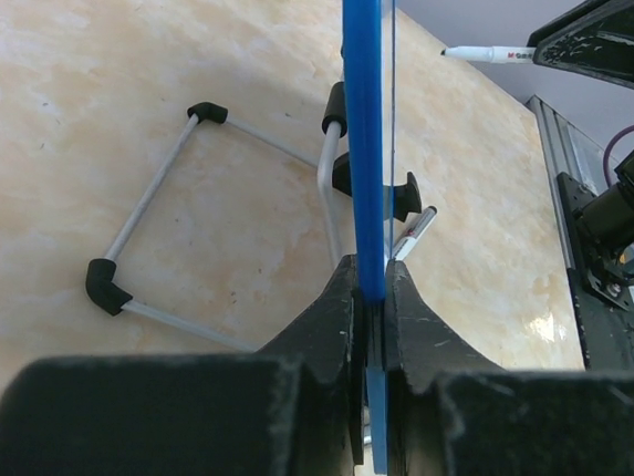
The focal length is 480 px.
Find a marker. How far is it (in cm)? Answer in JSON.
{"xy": [487, 54], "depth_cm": 29.5}
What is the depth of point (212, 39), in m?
0.369
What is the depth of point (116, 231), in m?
0.228
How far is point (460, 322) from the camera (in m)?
0.332
